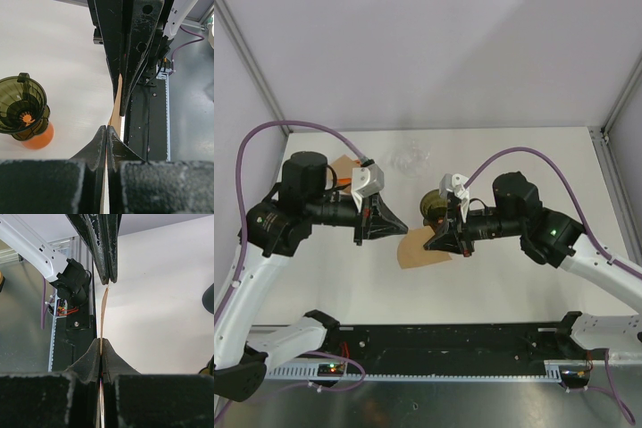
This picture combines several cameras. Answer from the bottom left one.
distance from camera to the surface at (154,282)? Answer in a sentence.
I'd say 20.8 inches.
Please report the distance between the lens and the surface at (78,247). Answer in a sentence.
It's roughly 26.2 inches from the lens.
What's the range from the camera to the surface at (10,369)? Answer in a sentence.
I'd say 19.5 inches.
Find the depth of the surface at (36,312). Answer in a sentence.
I'd estimate 22.3 inches.
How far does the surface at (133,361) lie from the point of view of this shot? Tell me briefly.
Somewhere near 17.3 inches.
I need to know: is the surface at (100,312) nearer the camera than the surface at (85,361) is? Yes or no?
no
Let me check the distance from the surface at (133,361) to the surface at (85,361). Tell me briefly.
Straight line: 14.3 inches.
